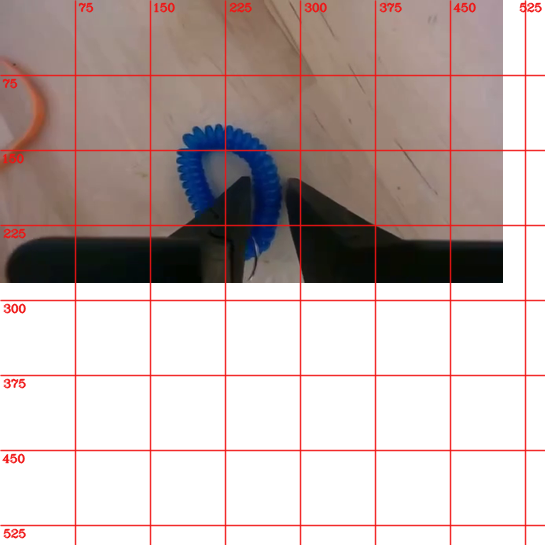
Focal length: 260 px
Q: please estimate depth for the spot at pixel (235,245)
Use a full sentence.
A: The camera is separated from the spot at pixel (235,245) by 6.4 centimetres.
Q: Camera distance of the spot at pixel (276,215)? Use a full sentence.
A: Measured from the camera, the spot at pixel (276,215) is 10.3 centimetres away.
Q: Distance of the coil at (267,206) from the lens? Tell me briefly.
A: The coil at (267,206) sits 10.1 centimetres from the camera.
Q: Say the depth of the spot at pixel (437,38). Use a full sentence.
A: Seen from the camera, the spot at pixel (437,38) lies at a depth of 9.9 centimetres.
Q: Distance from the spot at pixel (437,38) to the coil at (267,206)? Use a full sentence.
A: distance from the coil at (267,206) to the spot at pixel (437,38) is roughly 9.4 centimetres
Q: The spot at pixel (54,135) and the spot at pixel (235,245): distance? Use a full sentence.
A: distance from the spot at pixel (54,135) to the spot at pixel (235,245) is roughly 11.1 centimetres
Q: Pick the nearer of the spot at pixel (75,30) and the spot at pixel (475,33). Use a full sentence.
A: Between the spot at pixel (75,30) and the spot at pixel (475,33), the one more in the foreground is the spot at pixel (475,33).
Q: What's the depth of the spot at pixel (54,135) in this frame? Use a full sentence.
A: The z-distance from the camera to the spot at pixel (54,135) is 12.1 centimetres.
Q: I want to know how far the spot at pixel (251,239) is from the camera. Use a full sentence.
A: The spot at pixel (251,239) has a depth from the camera of 10.2 centimetres.
